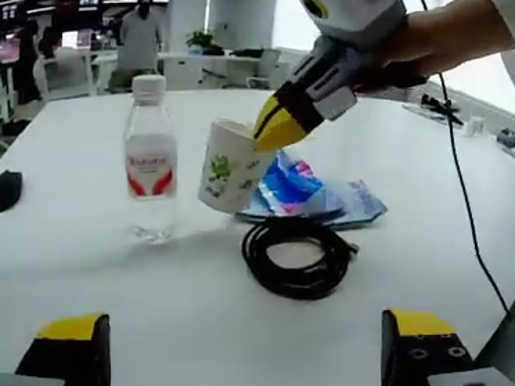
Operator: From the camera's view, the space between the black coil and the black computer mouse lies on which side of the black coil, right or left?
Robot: left
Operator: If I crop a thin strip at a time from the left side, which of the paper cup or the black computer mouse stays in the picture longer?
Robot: the paper cup
